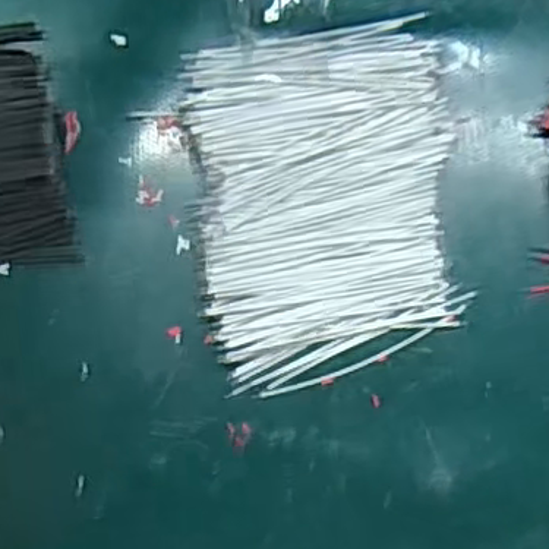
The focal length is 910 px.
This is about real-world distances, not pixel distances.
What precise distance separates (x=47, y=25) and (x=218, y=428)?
157mm

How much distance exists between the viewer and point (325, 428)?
0.331m

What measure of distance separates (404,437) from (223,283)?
8.7cm

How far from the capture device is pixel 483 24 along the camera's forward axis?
0.359 m

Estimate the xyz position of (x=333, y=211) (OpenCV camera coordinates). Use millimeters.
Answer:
(20, -21, 334)

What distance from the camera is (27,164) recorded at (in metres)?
0.323

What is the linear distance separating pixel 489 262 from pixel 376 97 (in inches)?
2.83

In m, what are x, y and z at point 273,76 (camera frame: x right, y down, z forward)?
(-0.002, -0.068, 0.340)

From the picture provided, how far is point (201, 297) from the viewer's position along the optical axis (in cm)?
32.9

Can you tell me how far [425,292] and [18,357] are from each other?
14.9 centimetres

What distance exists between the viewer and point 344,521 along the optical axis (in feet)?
1.077

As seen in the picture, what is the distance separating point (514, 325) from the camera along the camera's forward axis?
1.134 ft

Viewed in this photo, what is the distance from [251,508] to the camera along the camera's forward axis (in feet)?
1.060

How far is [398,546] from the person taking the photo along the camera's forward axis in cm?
32.9

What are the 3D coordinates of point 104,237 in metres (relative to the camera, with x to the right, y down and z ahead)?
(-0.061, -0.013, 0.329)

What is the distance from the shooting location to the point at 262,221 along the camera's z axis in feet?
1.084

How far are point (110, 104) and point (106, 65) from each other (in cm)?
1.4

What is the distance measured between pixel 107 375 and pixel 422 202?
0.128 meters
